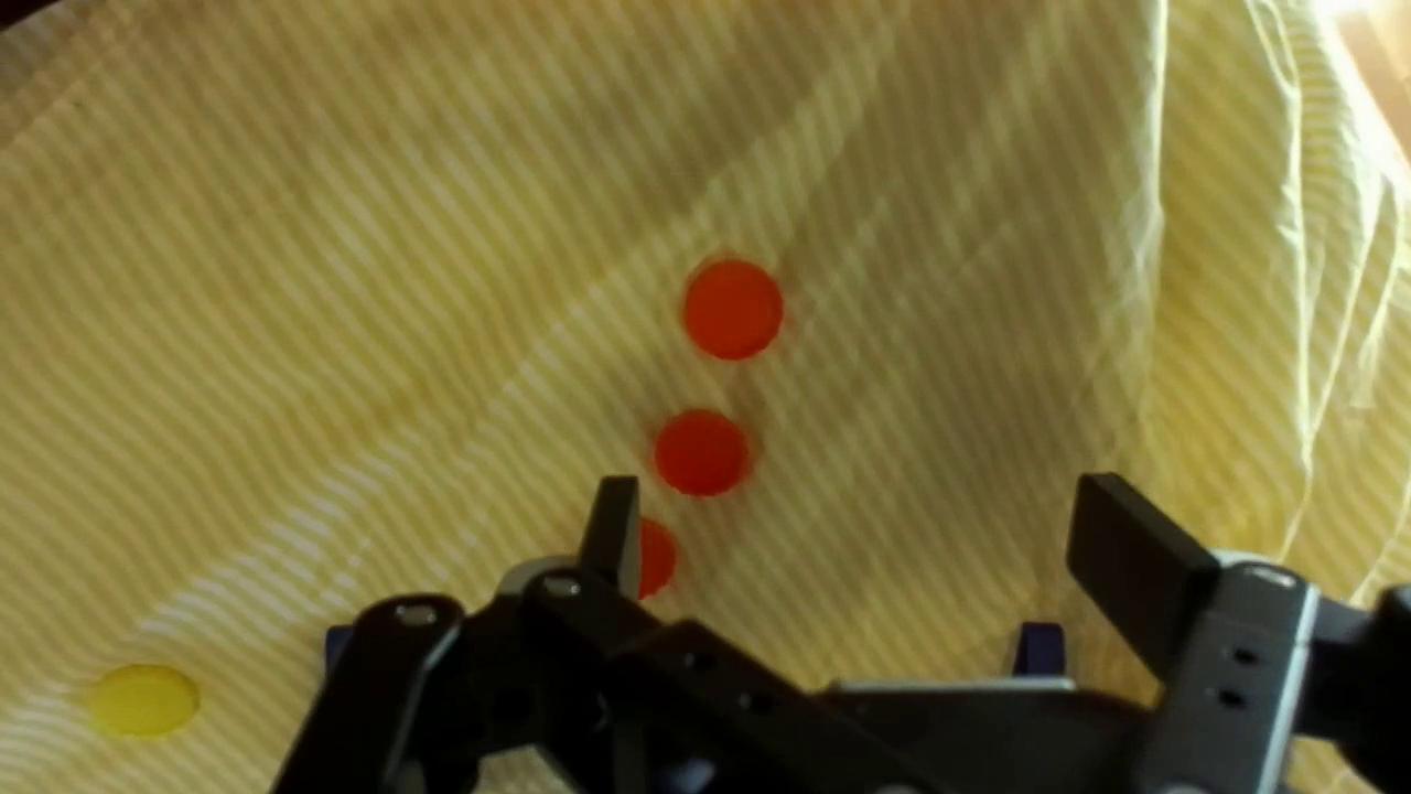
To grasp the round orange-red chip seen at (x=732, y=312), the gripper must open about 3.1 cm.
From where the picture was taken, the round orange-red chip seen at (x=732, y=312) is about 25.5 cm away.
